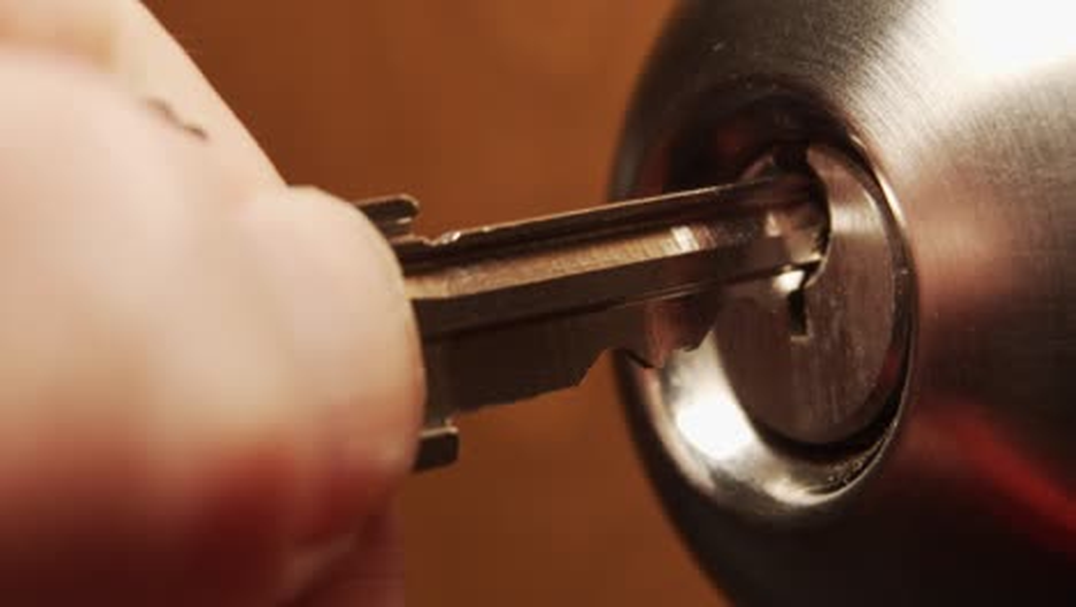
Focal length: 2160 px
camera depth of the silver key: 4 inches.
